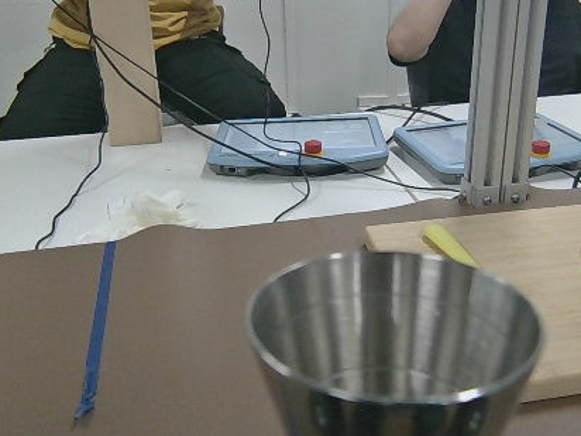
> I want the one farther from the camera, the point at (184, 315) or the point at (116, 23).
the point at (116, 23)
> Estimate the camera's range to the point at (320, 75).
about 2.573 meters
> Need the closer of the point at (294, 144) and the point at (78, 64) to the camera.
the point at (294, 144)
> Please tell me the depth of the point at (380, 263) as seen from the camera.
about 0.255 meters
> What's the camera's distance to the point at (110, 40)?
about 1.140 meters
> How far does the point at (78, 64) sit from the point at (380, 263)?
about 1.368 meters
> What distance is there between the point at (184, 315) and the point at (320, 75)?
about 2.151 meters
